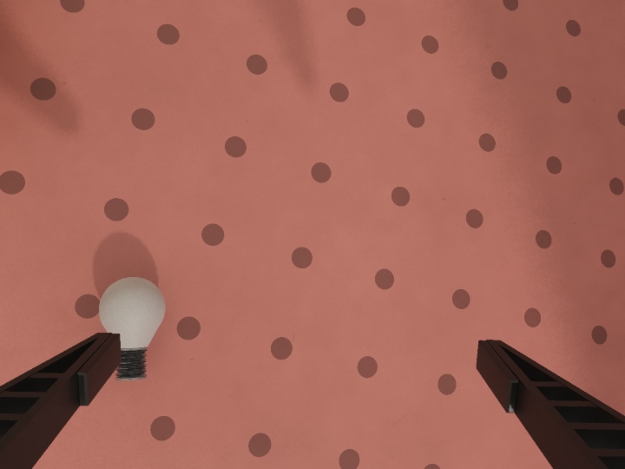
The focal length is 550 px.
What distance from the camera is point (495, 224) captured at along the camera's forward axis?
277 millimetres

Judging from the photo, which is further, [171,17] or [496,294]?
[496,294]

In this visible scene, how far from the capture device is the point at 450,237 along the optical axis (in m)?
0.27

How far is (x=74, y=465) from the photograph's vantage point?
21.2cm

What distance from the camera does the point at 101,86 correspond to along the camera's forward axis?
23.3cm

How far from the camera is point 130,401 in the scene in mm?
220

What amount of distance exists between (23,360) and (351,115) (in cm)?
17.5

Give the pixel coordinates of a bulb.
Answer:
(133, 320)

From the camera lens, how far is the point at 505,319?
0.27m

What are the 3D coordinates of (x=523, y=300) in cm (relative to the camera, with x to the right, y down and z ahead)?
(10.6, 3.3, 27.5)

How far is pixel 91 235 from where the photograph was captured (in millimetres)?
224

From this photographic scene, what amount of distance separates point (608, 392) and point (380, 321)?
13.1 cm

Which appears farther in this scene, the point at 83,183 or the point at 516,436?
the point at 516,436

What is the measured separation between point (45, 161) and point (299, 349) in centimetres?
13.2

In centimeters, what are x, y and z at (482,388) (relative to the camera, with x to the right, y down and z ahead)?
(8.2, 7.4, 26.3)

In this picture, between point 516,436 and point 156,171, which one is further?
point 516,436

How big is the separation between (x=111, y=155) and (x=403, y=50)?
150 mm

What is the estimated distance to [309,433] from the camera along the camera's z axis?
0.24 meters
